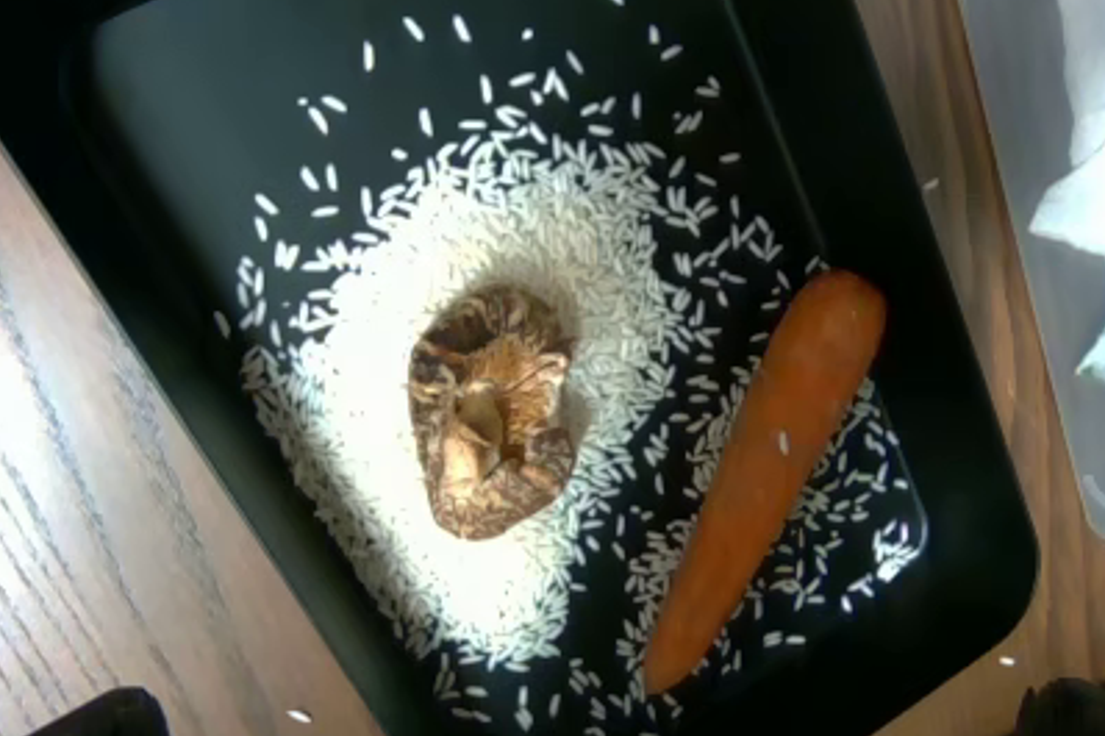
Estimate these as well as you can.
If the camera pans right, does the black tray seen at (x=76, y=73) leave the frame later or earlier than whatever is at the centre right now?

earlier

Of two statements, 'the carrot is left of the centre' and 'the carrot is right of the centre', which is true, the first or the second?

the second

